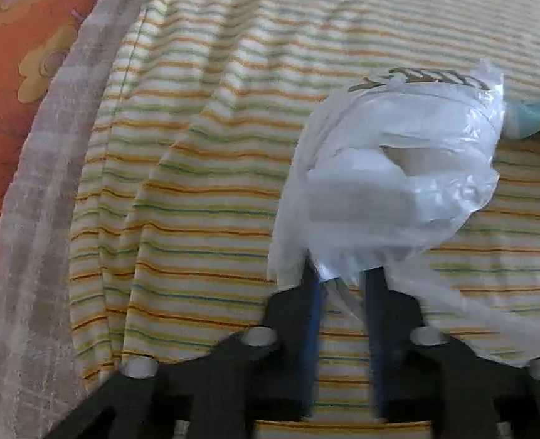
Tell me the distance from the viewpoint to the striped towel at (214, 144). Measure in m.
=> About 0.171 metres.
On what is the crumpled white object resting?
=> The crumpled white object is resting on the striped fabric.
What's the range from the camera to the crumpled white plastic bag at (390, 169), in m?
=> About 0.101 metres.
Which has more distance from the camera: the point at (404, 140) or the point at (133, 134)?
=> The point at (133, 134).
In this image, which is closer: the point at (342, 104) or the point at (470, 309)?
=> The point at (342, 104).
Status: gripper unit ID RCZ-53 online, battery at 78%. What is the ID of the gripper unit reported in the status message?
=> RCZ-53
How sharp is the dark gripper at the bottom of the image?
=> Blurry and pixelated
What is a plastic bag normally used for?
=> Carrying or holding items
